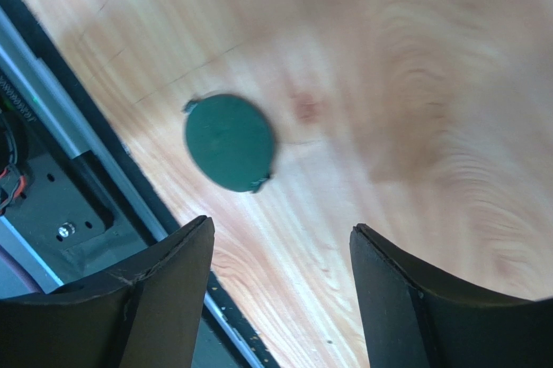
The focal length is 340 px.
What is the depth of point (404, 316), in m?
0.081
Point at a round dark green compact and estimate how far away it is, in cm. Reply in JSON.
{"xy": [228, 131], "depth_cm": 18.2}
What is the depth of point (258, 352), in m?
0.278
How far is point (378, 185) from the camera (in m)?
0.172
